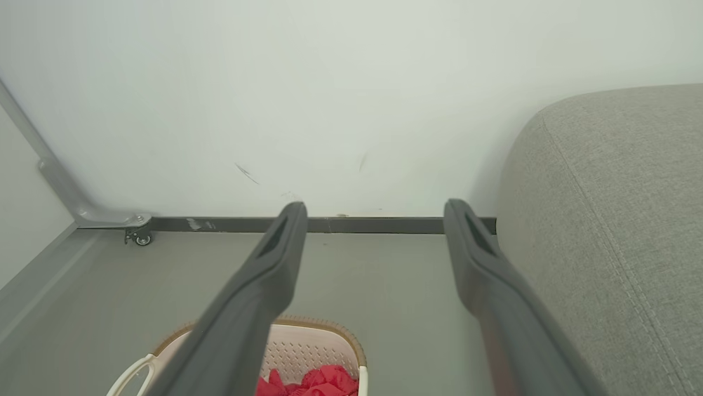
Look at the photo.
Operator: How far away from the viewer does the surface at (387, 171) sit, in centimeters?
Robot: The surface at (387, 171) appears at a camera distance of 64.7 cm.
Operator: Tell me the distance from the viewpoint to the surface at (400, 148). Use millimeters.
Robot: Measured from the camera, the surface at (400, 148) is 609 mm away.
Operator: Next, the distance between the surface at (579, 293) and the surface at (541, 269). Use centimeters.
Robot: In the real scene, the surface at (579, 293) and the surface at (541, 269) are separated by 6.6 cm, point to point.
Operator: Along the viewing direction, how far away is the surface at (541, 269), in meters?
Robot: The surface at (541, 269) has a depth from the camera of 0.330 m.
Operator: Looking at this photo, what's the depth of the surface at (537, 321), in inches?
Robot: Measured from the camera, the surface at (537, 321) is 2.6 in away.
